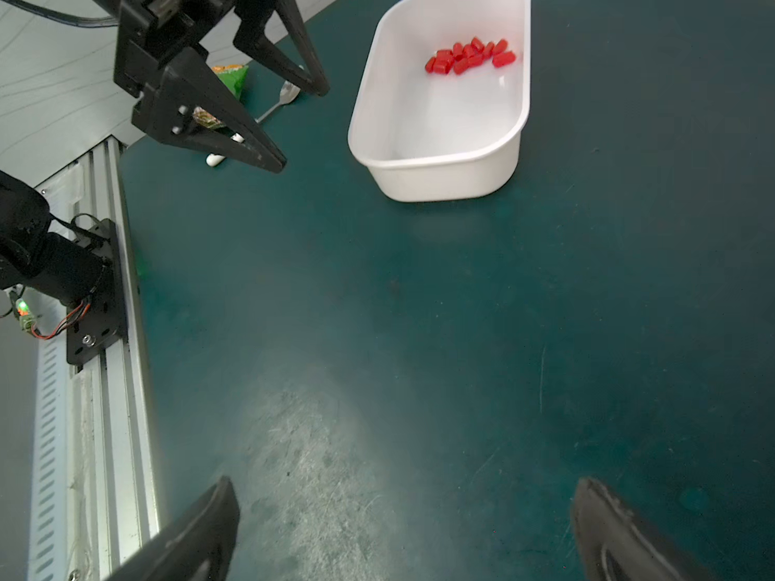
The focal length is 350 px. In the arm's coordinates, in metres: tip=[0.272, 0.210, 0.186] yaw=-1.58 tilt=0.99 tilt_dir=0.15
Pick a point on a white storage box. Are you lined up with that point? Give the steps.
White storage box: at (442, 124)
Where the gripper would land if lowered straight down: (455, 514)
Gap right in the picture ≈ 0.011 m (as if seen from straight overhead; perspective puts the point's pixel left of the landing spot)
Gap up in the picture ≈ 0.376 m
Picture right, in the arm's axes = (cos(yaw), sin(yaw)) = (cos(-1.58), sin(-1.58)) = (-0.009, -1.000)
Picture up, in the arm's axes = (-sin(yaw), cos(yaw)) = (1.000, -0.009)
Move = gap right × picture right + gap up × picture up = 0.011 × (-0.009, -1.000) + 0.376 × (1.000, -0.009) = (0.376, -0.014) m
New position = tip + move = (0.272, 0.210) + (0.376, -0.014) = (0.648, 0.196) m
Length of the move = √(0.376² + (-0.014)²) = 0.376 m
Lined up (within 0.02 m)? 0.376 ≥ 0.02, so no
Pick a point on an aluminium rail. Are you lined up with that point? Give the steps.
Aluminium rail: at (107, 432)
Where the gripper would land if lowered straight down: (455, 514)
Gap right in the picture ≈ -0.346 m
Gap up in the picture ≈ 0.063 m
Picture right, in the arm's axes = (cos(yaw), sin(yaw)) = (cos(-1.58), sin(-1.58)) = (-0.009, -1.000)
Picture up, in the arm's axes = (-sin(yaw), cos(yaw)) = (1.000, -0.009)
Move = gap right × picture right + gap up × picture up = -0.346 × (-0.009, -1.000) + 0.063 × (1.000, -0.009) = (0.066, 0.345) m
New position = tip + move = (0.272, 0.210) + (0.066, 0.345) = (0.338, 0.555) m
Length of the move = √(0.066² + 0.345²) = 0.351 m
Lined up (within 0.02 m)? 0.351 ≥ 0.02, so no
